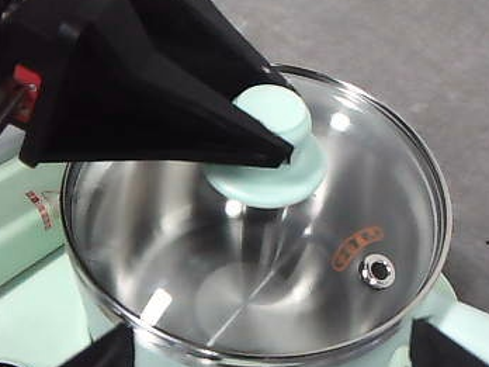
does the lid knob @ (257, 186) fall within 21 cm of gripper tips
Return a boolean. True
